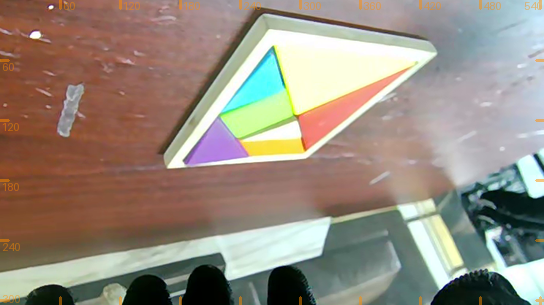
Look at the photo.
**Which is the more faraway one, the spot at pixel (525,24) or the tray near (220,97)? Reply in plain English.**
the spot at pixel (525,24)

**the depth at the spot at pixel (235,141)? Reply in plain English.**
Approximately 347 millimeters.

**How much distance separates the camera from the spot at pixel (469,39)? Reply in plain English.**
That's 342 millimeters.

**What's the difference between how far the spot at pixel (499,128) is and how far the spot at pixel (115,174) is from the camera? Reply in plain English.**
312 millimeters farther.

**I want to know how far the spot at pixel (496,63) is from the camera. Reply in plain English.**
Depth: 410 millimeters.

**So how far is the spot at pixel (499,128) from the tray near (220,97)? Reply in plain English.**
It comes to 529 millimeters.

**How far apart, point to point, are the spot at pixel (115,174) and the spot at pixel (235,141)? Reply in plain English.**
roughly 110 millimeters

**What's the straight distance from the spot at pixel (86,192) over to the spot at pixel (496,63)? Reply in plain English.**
About 400 millimeters.

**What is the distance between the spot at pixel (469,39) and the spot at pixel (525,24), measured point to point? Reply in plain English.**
My estimate is 50 millimeters.

